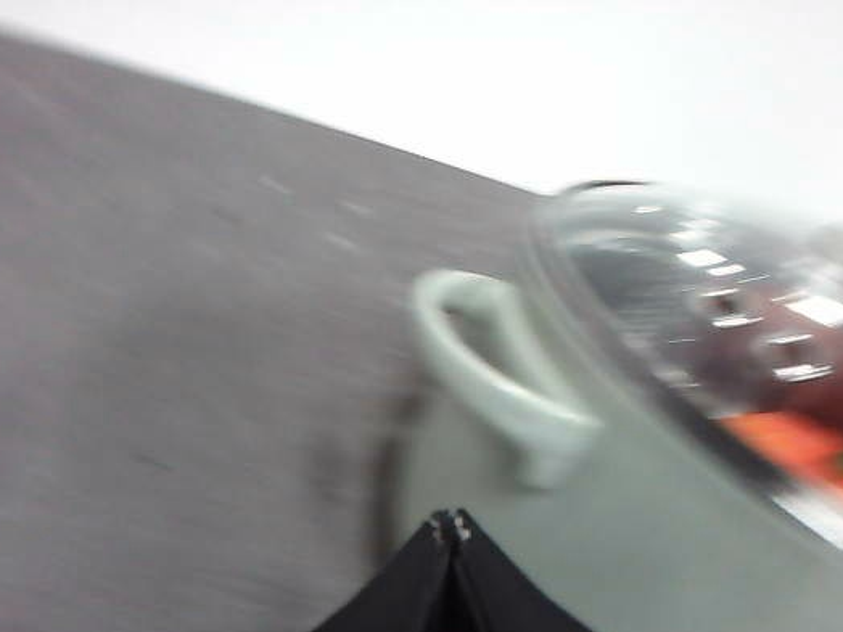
Would the NumPy slice img[:, :img.shape[1] // 2] include the pumpkin at pixel <816, 451>? Answer: no
A scan reads the image's pixels row by row starting from the bottom. Which does it reach first, the lid at pixel <729, 320> or the pumpkin at pixel <816, 451>? Answer: the pumpkin
